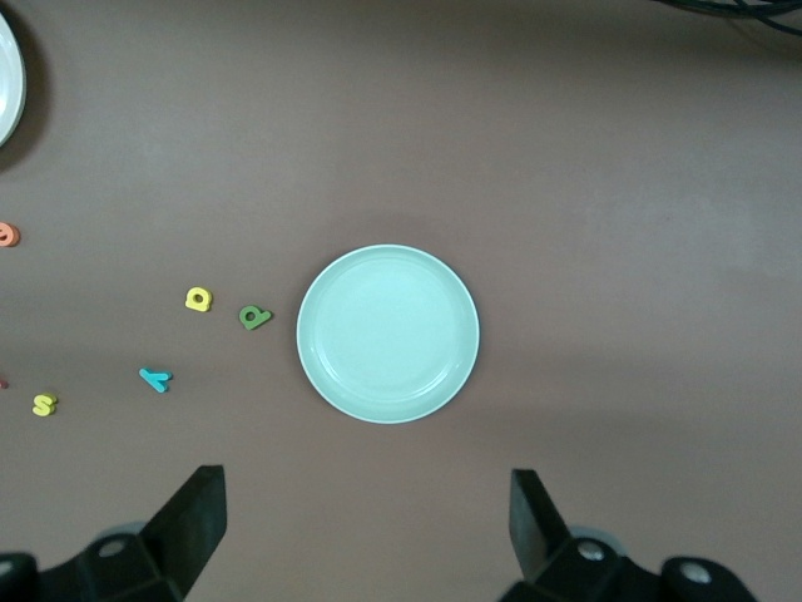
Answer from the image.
Is the plate @ (389, 320)'s width under 8.6 cm? Answer yes or no. No.
Could you estimate how far the plate @ (389, 320) is from the camera (centimeters)? A rough figure will do. Digits only. 55
